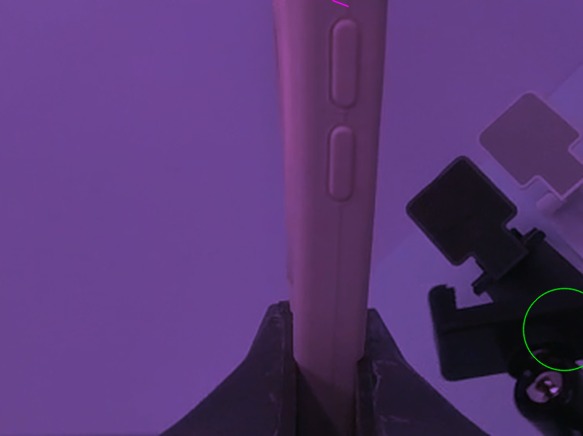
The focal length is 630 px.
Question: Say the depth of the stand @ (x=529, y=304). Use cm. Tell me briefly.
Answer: Maybe 23.6 centimeters.

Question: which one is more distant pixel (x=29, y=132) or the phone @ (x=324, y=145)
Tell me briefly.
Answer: Pixel (x=29, y=132) lies farther out.

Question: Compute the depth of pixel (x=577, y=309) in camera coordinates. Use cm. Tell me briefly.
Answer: Estimated at 23.0 centimeters.

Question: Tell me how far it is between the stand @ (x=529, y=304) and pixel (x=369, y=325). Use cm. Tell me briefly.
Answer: I get 14.6 centimeters.

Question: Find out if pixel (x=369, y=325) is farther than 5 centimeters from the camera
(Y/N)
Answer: Y

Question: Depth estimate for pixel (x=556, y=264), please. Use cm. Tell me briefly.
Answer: It's roughly 51.3 centimeters from the lens.

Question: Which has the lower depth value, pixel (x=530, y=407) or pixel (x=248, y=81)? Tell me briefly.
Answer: The nearer one is pixel (x=530, y=407).

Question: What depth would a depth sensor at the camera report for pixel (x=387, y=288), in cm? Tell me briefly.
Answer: Roughly 71.9 centimeters from the viewpoint.

